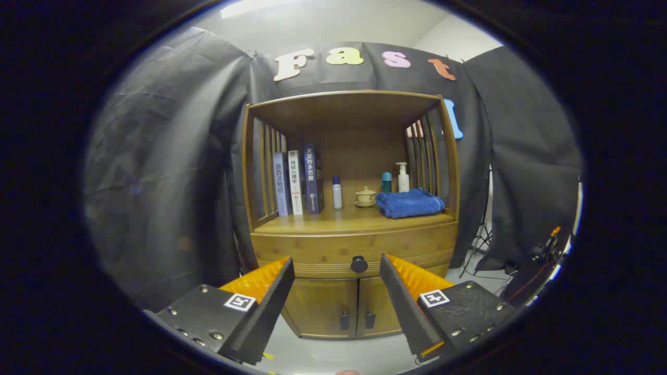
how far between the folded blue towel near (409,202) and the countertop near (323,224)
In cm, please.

24.2 centimetres

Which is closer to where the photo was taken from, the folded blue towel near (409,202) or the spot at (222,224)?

The folded blue towel near (409,202)

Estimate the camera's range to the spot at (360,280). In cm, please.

37.5 centimetres

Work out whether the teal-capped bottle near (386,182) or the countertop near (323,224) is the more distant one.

The teal-capped bottle

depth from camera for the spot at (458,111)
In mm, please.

707 millimetres

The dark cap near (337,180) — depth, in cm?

63.9 centimetres

